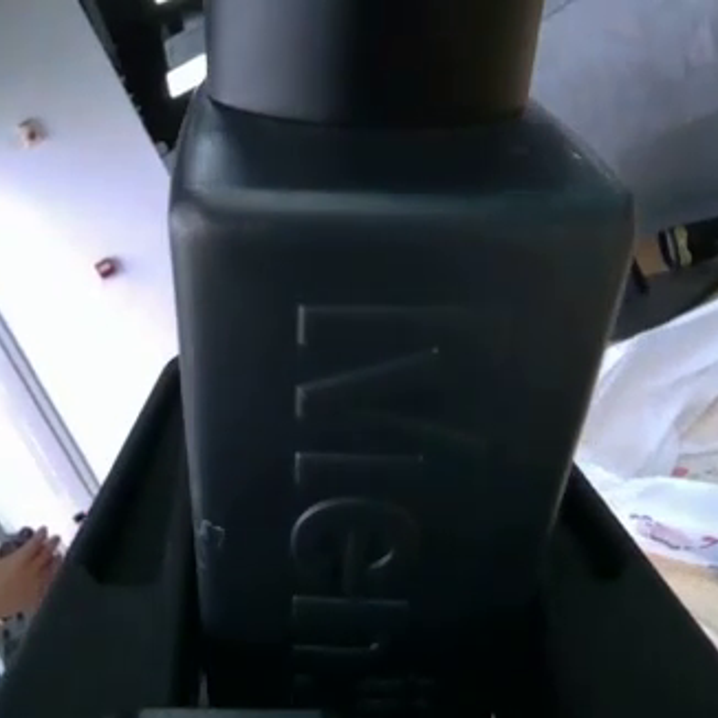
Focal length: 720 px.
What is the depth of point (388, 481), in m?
0.067
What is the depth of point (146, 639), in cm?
7.2
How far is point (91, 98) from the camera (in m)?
3.234
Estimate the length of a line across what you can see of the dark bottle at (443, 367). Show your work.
True size ≈ 3.5 cm
Edge pixels: (181, 367), (595, 367)
Size in pixels = 595 − 181 = 414 px
